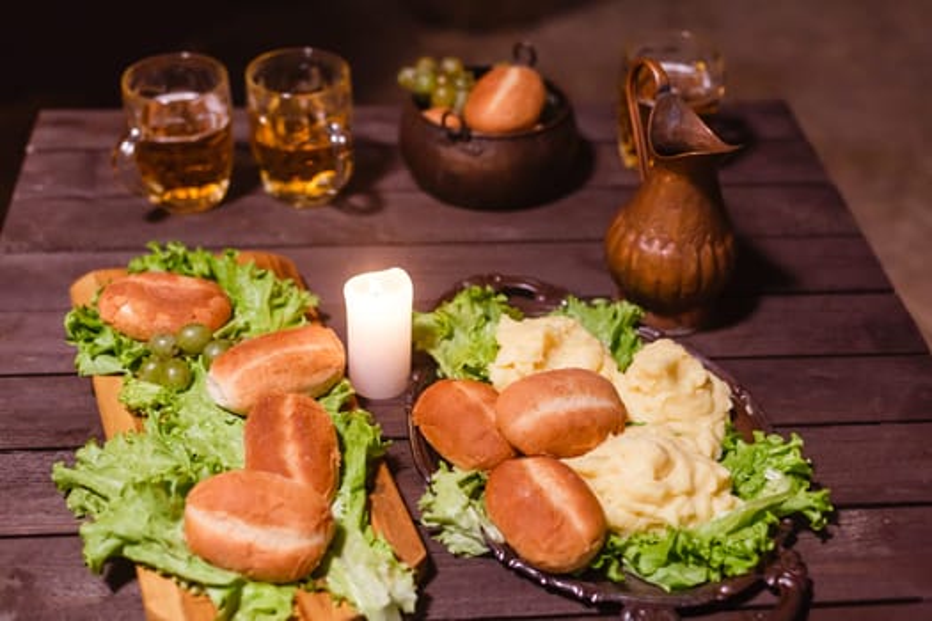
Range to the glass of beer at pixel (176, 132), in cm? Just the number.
157.8
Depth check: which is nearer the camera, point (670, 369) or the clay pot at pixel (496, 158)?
point (670, 369)
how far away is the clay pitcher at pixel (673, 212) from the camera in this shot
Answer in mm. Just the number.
1428
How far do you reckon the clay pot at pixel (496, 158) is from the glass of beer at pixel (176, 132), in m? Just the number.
0.296
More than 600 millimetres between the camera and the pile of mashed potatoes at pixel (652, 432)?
Yes.
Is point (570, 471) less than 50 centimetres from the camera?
No.
